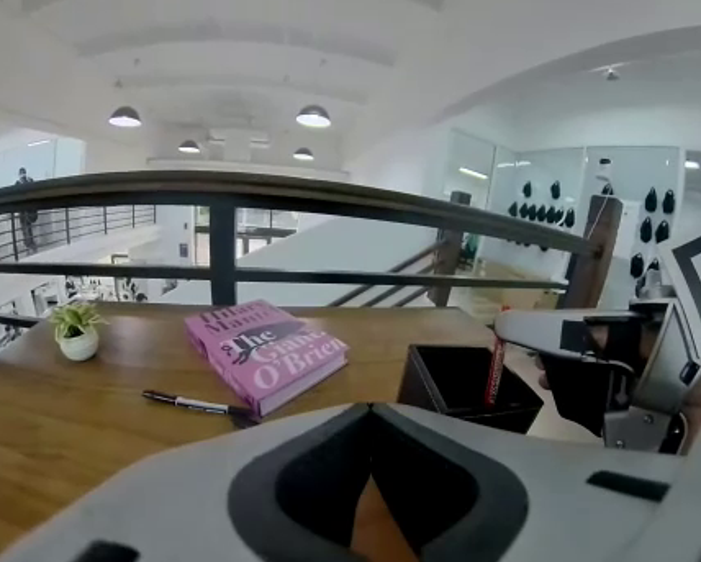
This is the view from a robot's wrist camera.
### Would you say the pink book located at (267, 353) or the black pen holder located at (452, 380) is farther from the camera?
The pink book.

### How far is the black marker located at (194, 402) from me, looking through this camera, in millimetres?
244 millimetres.

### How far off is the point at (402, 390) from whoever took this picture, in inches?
8.4 inches.

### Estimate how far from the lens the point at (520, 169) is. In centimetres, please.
321.8 centimetres.

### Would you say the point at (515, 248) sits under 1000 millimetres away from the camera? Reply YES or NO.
NO.

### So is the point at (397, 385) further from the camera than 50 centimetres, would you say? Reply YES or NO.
NO.

